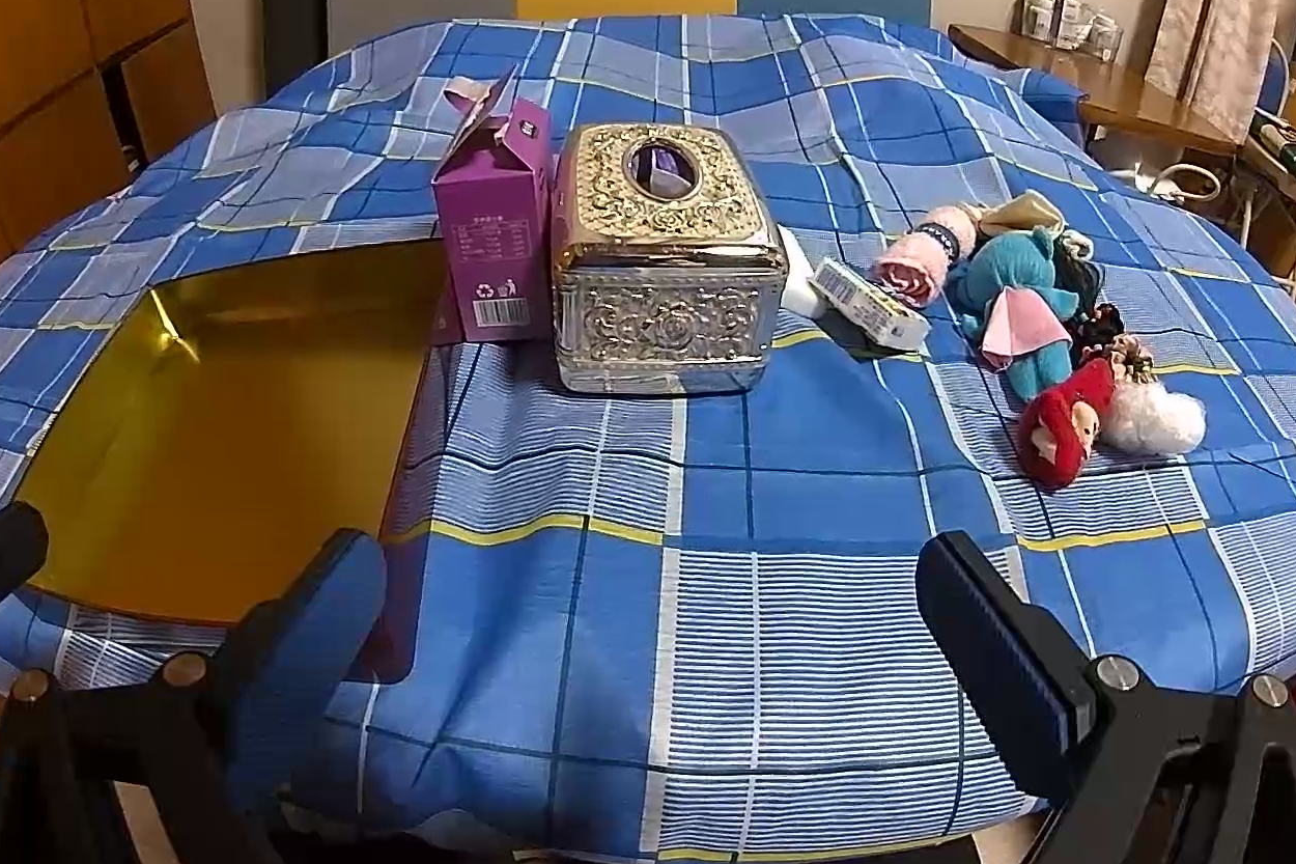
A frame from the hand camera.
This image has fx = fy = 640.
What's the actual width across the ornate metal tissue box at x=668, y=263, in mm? 118 mm wide.
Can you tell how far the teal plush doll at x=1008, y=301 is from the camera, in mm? I'd say 399 mm.
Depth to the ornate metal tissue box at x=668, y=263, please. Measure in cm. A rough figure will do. I'd estimate 31 cm.
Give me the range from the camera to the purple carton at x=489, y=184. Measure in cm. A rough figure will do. Maybe 34 cm.
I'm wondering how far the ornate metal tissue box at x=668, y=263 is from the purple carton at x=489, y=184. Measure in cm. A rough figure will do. approx 11 cm
